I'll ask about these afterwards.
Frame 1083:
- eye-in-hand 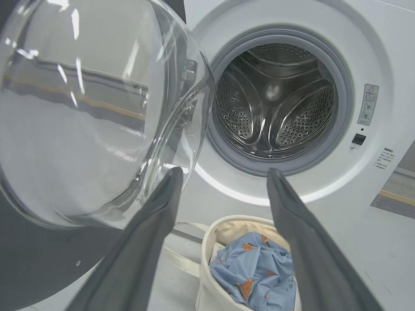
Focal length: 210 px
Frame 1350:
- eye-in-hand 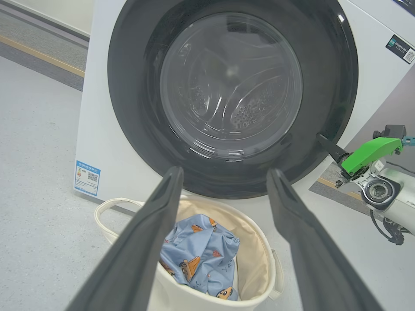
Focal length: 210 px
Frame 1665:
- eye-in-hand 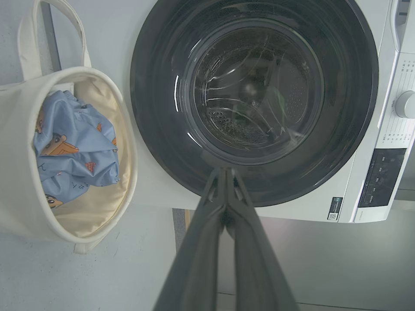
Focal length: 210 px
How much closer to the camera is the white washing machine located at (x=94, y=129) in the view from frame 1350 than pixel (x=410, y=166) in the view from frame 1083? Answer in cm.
55.8 centimetres

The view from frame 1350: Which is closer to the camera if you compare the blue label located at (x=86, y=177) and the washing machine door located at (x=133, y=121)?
the washing machine door

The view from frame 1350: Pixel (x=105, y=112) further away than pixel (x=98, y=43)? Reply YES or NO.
YES

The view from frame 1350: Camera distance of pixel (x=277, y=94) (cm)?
42.8 centimetres

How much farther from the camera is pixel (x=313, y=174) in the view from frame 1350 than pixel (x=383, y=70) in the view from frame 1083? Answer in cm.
15.9 centimetres

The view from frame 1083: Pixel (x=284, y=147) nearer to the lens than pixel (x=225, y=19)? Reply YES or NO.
NO

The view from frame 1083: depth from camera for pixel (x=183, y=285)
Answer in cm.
58.7 centimetres

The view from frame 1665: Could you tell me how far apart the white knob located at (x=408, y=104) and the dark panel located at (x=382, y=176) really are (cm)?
17.5 centimetres

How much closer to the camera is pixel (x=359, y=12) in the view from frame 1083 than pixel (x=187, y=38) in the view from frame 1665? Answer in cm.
10.2 centimetres

